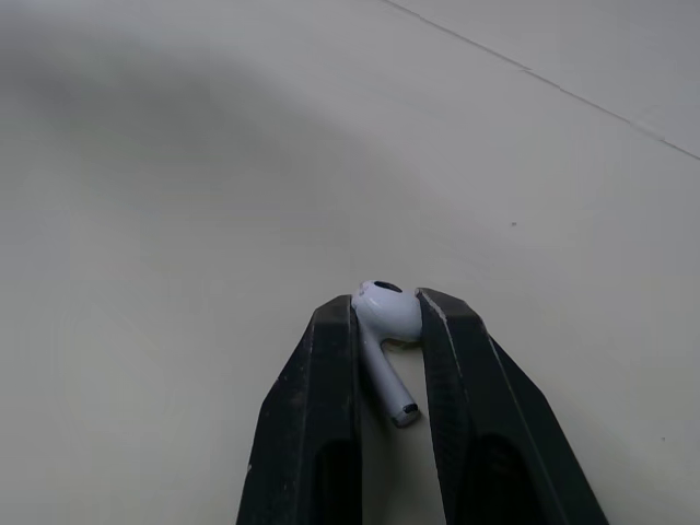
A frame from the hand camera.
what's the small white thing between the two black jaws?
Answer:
it's a white wireless earbud.
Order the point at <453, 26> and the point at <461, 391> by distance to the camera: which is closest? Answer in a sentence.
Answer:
That's the point at <461, 391>.
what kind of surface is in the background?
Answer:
it's a plain, pale greyish surface with a thin line running across one corner.
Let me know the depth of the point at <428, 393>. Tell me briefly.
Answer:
Depth: 8.2 centimeters.
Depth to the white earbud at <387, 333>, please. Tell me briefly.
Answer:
Close to 9.3 centimeters.
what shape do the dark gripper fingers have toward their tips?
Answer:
tapered, narrowing toward the tips
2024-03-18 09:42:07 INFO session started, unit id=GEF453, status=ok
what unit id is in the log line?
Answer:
GEF453
